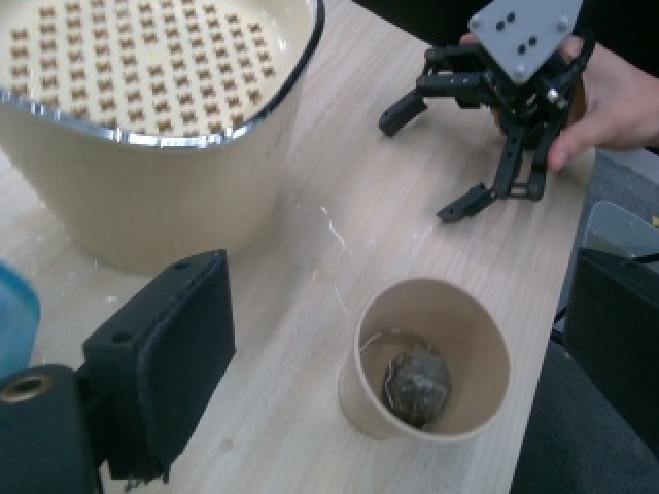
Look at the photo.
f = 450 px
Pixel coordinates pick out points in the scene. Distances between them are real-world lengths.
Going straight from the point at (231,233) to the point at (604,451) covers 31.8 cm.
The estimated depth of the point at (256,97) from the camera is 21.3 cm.
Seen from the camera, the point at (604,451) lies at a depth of 32.5 cm.
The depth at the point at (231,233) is 25.4 cm.
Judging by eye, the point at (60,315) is 24.8 cm from the camera.
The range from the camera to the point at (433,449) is 25.2 cm.
